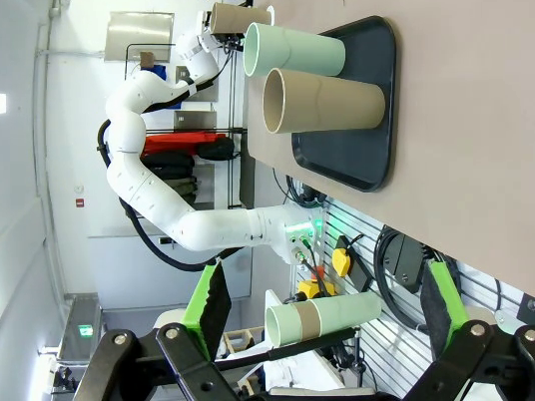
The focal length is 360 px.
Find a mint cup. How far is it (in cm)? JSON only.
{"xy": [294, 53], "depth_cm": 54.1}
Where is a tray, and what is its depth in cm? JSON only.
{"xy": [343, 154], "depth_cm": 61.0}
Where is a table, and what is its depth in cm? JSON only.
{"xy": [513, 72], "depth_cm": 31.2}
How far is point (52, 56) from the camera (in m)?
3.39
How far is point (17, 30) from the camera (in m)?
2.50
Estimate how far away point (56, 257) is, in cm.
372.0
